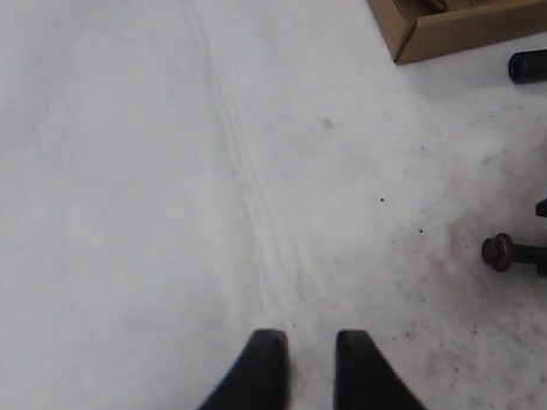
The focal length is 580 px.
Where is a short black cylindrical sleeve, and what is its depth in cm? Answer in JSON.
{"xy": [542, 65], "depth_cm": 34.7}
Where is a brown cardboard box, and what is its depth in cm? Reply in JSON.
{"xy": [487, 26], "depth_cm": 34.5}
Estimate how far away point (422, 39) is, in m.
0.334
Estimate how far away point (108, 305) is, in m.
0.285
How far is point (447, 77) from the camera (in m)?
0.354
